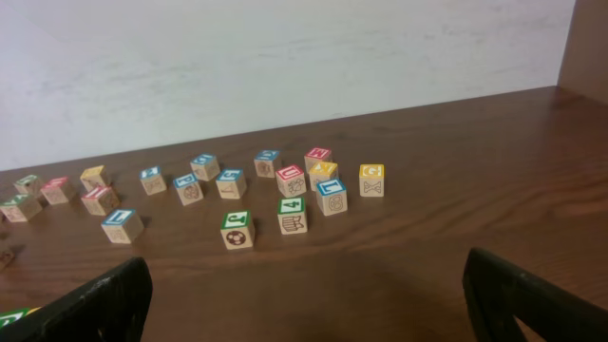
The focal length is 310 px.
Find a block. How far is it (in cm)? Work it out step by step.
Location: (121, 224)
Edge pixels: (109, 239), (135, 214)
Apparent span = sqrt((135 - 109)**2 + (239 - 214)**2) = 36 px
True span ~ 4.2 cm
Distance from the camera = focal length * true span / apparent span = 310 * 4.2 / 36 = 36.2 cm
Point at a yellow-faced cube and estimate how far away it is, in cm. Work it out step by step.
Location: (372, 171)
Edge pixels: (372, 164), (372, 196)
Apparent span = 196 - 164 = 32 px
True span ~ 4.0 cm
Distance from the camera = focal length * true span / apparent span = 310 * 4.0 / 32 = 38.8 cm
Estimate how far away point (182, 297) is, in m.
0.298
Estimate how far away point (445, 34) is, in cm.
56.9
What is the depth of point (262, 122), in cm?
61.6
